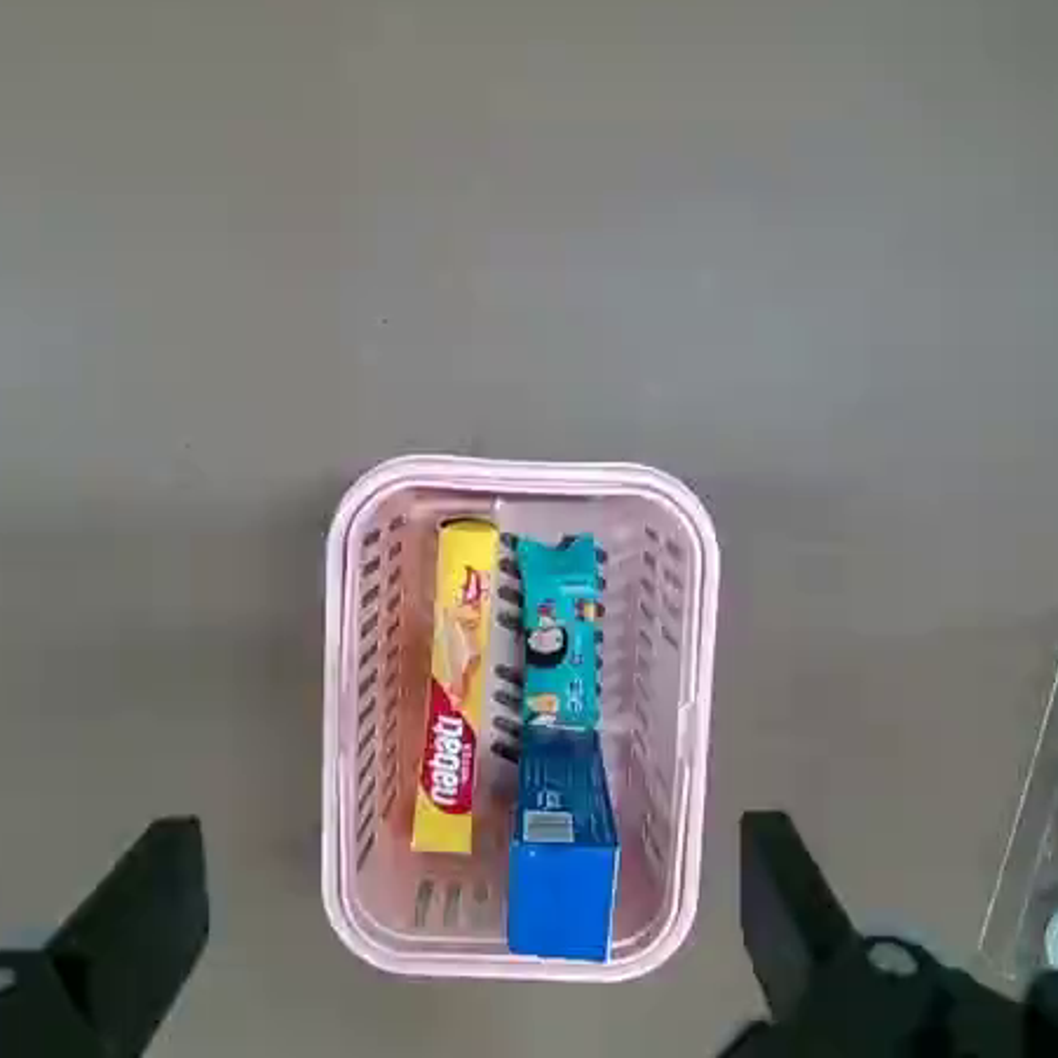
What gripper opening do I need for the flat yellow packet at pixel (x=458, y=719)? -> 3.3 cm
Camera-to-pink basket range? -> 62.5 cm
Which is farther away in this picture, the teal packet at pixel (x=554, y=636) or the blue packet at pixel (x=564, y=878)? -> The teal packet
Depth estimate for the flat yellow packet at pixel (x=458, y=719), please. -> 52.5 cm
